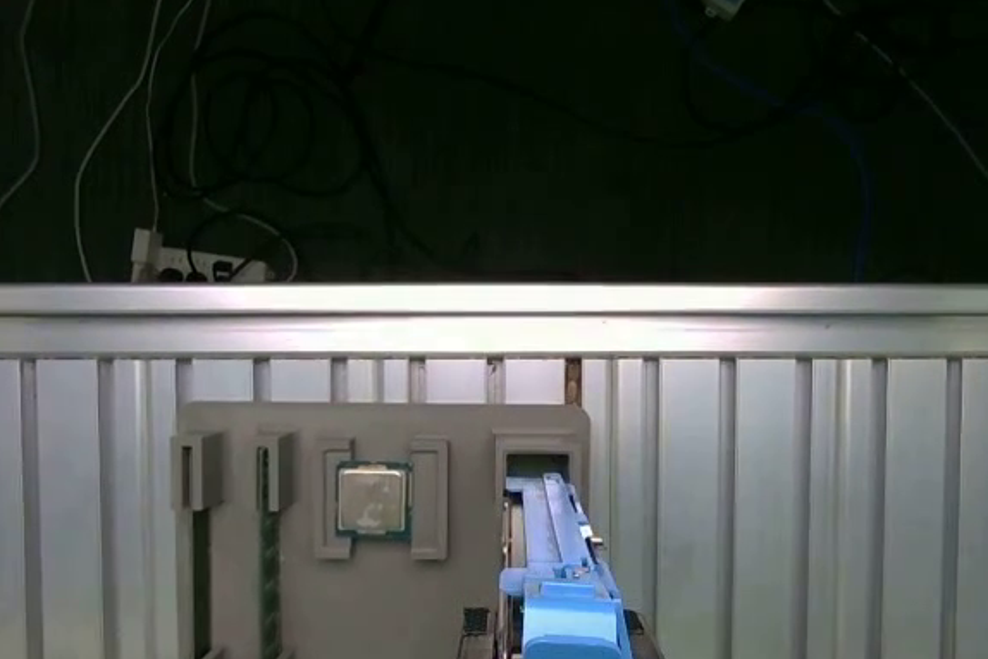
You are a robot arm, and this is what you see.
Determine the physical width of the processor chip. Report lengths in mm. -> Looks like 33 millimetres.
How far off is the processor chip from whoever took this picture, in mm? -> Its depth is about 328 millimetres.
